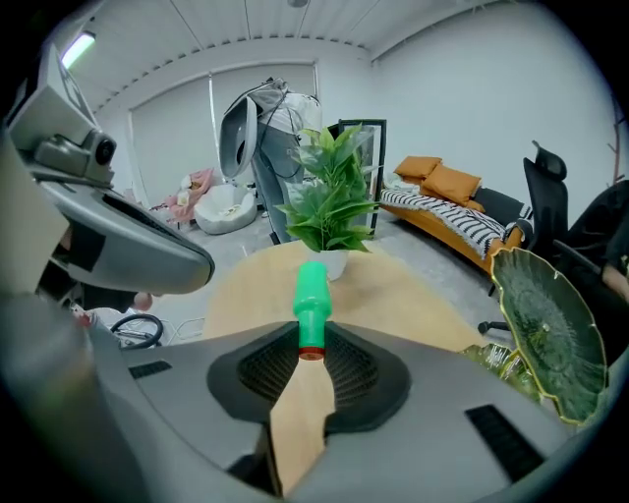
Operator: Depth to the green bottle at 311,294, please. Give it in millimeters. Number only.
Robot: 123
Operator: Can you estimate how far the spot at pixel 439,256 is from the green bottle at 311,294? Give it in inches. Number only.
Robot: 58.7
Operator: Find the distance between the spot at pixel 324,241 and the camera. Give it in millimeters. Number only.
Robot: 279
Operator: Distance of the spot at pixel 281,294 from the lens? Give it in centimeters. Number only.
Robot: 32.6
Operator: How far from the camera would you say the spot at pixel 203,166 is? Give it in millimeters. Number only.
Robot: 2076
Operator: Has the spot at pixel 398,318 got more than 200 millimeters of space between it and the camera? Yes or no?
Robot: yes
